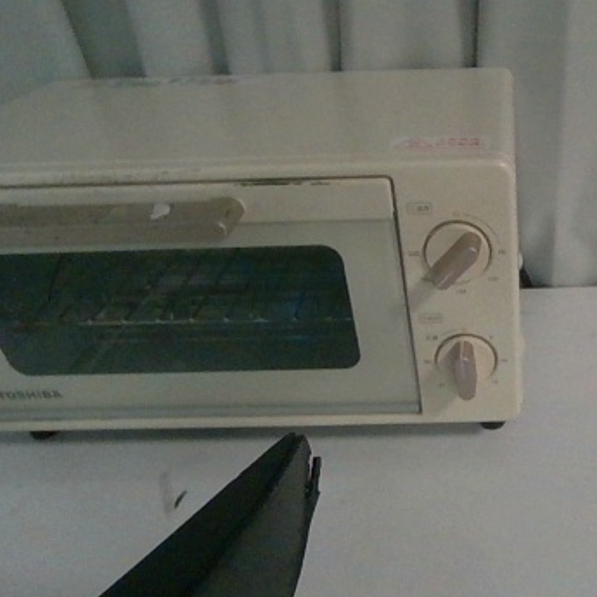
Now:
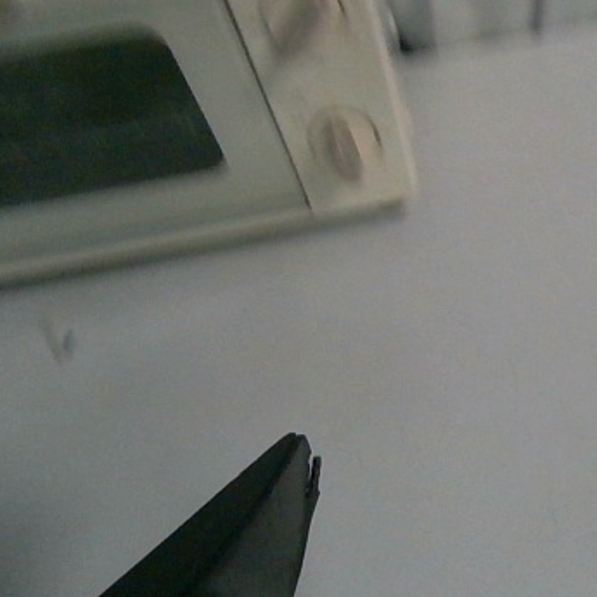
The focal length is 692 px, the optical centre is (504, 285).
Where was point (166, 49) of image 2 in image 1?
[341, 267]
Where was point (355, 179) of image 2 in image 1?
[469, 396]
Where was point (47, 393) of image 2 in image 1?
[151, 544]
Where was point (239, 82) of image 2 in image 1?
[392, 301]
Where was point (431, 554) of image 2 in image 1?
out of view
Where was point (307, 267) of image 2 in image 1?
[406, 467]
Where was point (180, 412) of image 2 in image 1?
hidden
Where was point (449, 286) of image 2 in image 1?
[535, 510]
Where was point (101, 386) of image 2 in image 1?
hidden
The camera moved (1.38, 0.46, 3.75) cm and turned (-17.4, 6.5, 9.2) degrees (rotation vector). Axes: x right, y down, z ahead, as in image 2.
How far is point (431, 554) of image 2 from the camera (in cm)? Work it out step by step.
In image 1: out of view, so can't triangulate
Depth by eye ≈ 30.8 cm
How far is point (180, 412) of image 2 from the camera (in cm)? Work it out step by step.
In image 1: hidden, so can't triangulate
Depth by eye ≈ 36.9 cm
